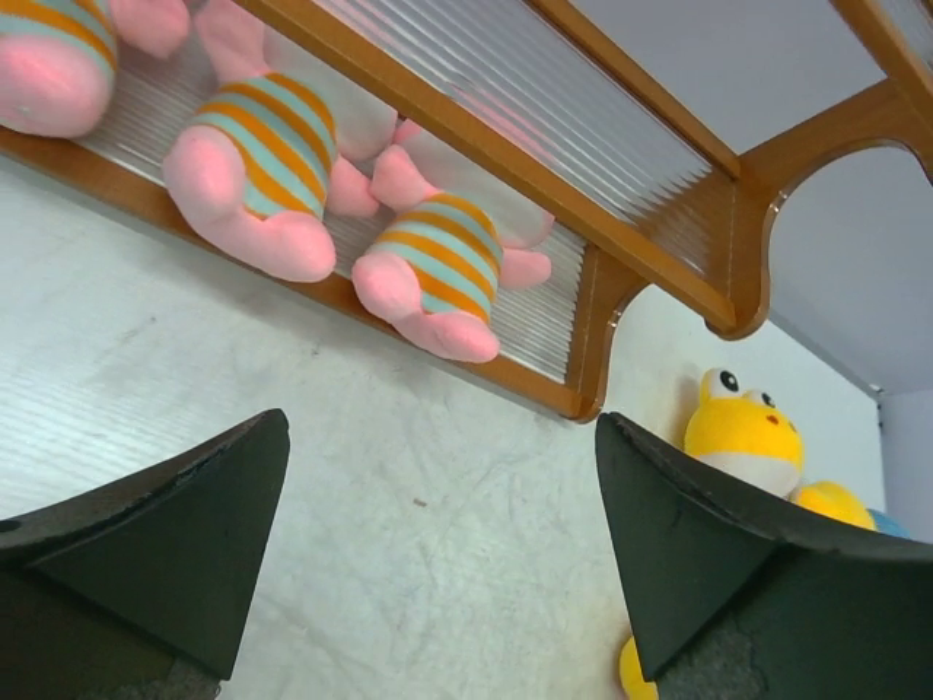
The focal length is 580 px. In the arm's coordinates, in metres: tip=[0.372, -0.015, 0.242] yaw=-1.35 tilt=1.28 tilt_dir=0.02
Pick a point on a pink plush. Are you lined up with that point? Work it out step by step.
Pink plush: at (423, 280)
Going straight down, the gripper lands at: (236, 490)
Gap right in the picture ≈ 0.067 m
Gap up in the picture ≈ 0.115 m
Picture right, in the arm's axes = (cos(yaw), sin(yaw)) = (cos(-1.35), sin(-1.35)) = (0.219, -0.976)
Picture up, in the arm's axes = (-sin(yaw), cos(yaw)) = (0.976, 0.219)
Move = gap right · picture right + gap up · picture up = 0.067 · (0.219, -0.976) + 0.115 · (0.976, 0.219) = (0.127, -0.040) m
Target = tip + move = (0.372, -0.015) + (0.127, -0.040) = (0.499, -0.055) m
Length of the move = √(0.127² + (-0.040)²) = 0.133 m
Lined up (within 0.02 m)? 0.133 ≥ 0.02, so no
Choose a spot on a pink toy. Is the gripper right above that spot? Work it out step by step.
Pink toy: at (257, 166)
Going straight down, the gripper lands at: (236, 490)
Gap right in the picture ≈ -0.034 m, ignoring height (the point only appears right of the landing spot because of the viewpoint)
Gap up in the picture ≈ 0.142 m
Picture right, in the arm's axes = (cos(yaw), sin(yaw)) = (cos(-1.35), sin(-1.35)) = (0.219, -0.976)
Picture up, in the arm's axes = (-sin(yaw), cos(yaw)) = (0.976, 0.219)
Move = gap right · picture right + gap up · picture up = -0.034 · (0.219, -0.976) + 0.142 · (0.976, 0.219) = (0.131, 0.064) m
Target = tip + move = (0.372, -0.015) + (0.131, 0.064) = (0.503, 0.049) m
Length of the move = √(0.131² + 0.064²) = 0.146 m
Lined up (within 0.02 m)? 0.146 ≥ 0.02, so no
